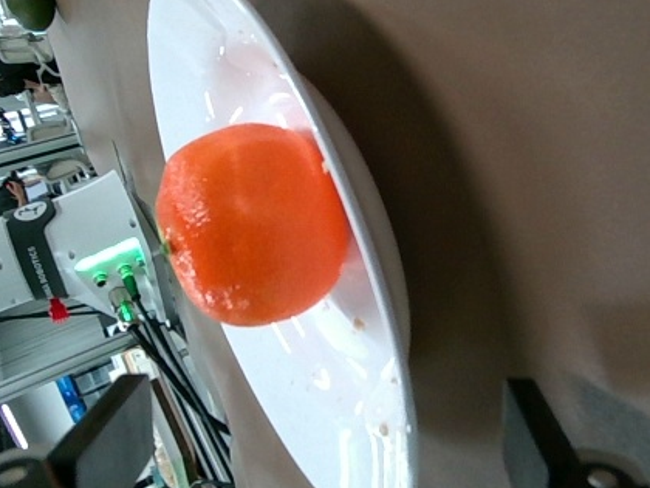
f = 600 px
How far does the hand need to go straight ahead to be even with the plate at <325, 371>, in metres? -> 0.085 m.
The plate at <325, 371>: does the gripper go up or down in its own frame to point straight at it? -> Down.
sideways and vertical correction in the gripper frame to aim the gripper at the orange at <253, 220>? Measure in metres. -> Left 0.025 m, then up 0.043 m.
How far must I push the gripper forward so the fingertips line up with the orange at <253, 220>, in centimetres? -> 2.5 cm.
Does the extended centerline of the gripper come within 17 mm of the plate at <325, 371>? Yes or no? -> No.
